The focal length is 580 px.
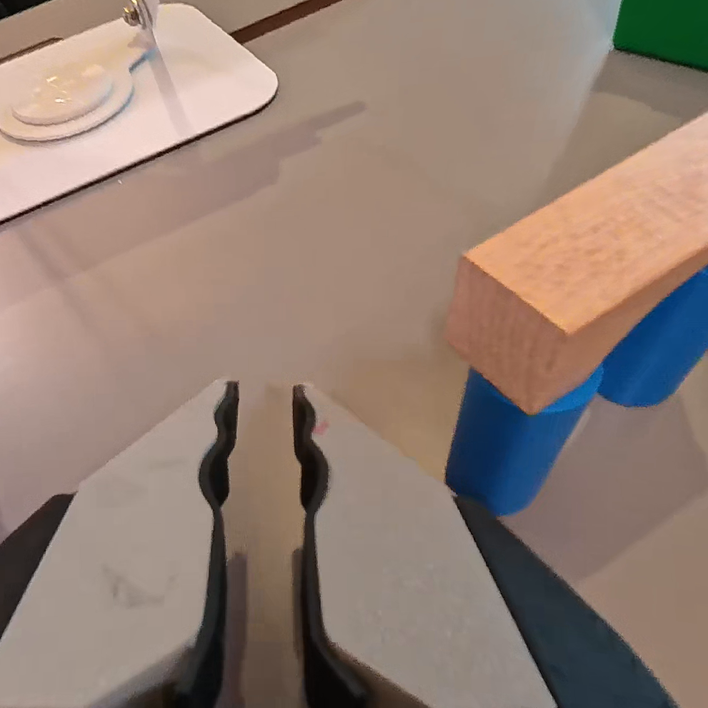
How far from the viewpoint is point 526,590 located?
0.079 meters

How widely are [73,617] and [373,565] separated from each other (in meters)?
0.041

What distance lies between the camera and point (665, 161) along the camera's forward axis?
14.9 cm

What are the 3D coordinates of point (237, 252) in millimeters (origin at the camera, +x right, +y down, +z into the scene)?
(-56, -45, 271)

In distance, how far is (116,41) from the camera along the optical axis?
397 millimetres

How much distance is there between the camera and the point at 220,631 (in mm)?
73

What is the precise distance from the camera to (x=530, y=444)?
0.507 ft

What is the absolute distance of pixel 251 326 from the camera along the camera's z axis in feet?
0.793

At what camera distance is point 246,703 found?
149mm

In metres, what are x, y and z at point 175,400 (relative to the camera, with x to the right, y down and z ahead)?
(-0.071, 0.019, 0.218)

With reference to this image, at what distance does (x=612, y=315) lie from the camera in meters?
0.125

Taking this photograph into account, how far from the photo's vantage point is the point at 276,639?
0.160m

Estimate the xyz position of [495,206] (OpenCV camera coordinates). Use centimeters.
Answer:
(6.0, -6.3, 28.5)
